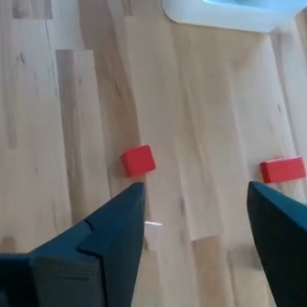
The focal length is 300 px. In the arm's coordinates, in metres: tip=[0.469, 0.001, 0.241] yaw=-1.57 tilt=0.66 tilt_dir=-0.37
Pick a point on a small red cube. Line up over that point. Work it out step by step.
Small red cube: at (139, 161)
Spot straight below the gripper: (123, 209)
Gap right in the picture ~ 0.011 m
Gap up in the picture ~ 0.051 m
Picture right, in the arm's axes = (cos(yaw), sin(yaw)) = (cos(-1.57), sin(-1.57)) = (0.001, -1.000)
Picture up, in the arm's axes = (-sin(yaw), cos(yaw)) = (1.000, 0.001)
Move = gap right * picture right + gap up * picture up = 0.011 * (0.001, -1.000) + 0.051 * (1.000, 0.001) = (0.051, -0.011) m
New position = tip + move = (0.469, 0.001) + (0.051, -0.011) = (0.520, -0.010) m
Length of the move = sqrt(0.051**2 + (-0.011)**2) = 0.052 m
Lined up before moving (within 0.02 m)? 0.052 >= 0.02, so no
